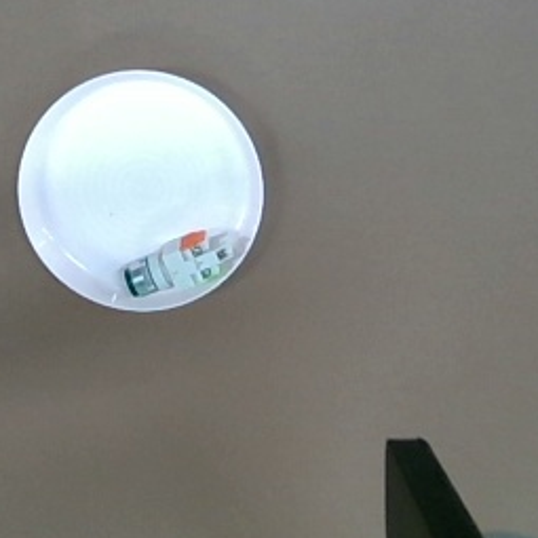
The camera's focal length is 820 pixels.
Set the gripper width for the plate at column 133, row 157: how wide is it? A rough figure will do. Answer: ~7 in
